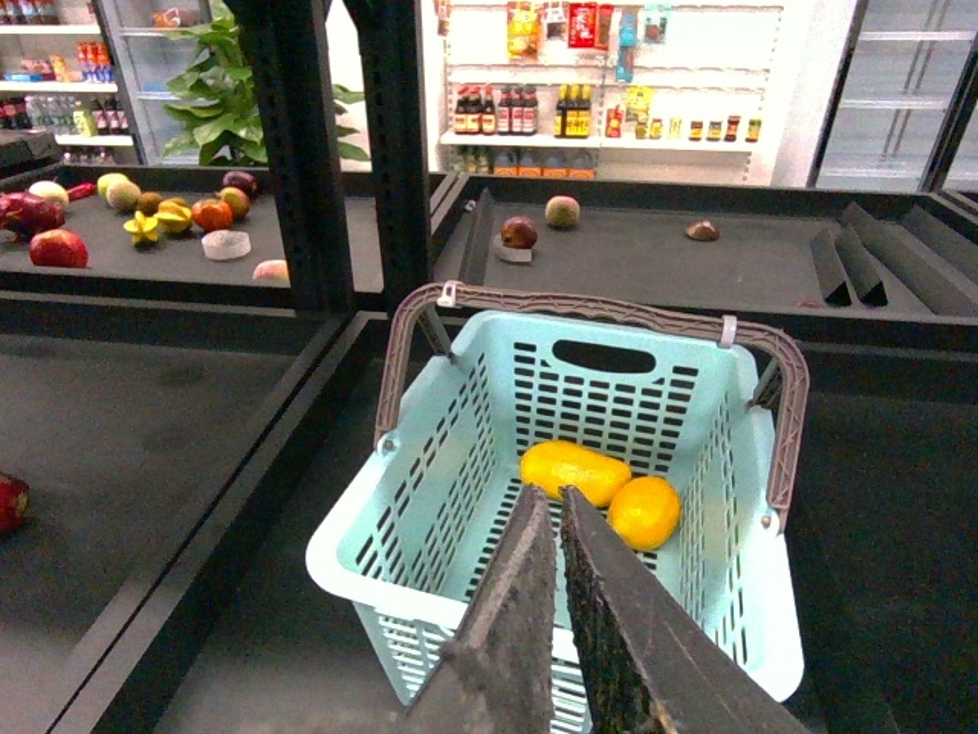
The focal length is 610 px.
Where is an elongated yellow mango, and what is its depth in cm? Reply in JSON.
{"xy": [573, 468], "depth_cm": 64.0}
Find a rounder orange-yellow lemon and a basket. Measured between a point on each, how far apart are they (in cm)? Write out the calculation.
Rounder orange-yellow lemon: pixel (645, 513), depth ≈ 59.2 cm
Basket: pixel (332, 552), depth ≈ 37.8 cm
Gap across the image ≈ 25.1 cm
Depth gap = 59.2 - 37.8 = 21.4 cm
Straight-line distance = sqrt(gap across the image^2 + depth gap^2) = sqrt(25.1^2 + 21.4^2) = 33.0 cm
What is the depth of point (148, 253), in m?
1.35
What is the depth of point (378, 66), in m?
0.77
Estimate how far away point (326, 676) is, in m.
0.50
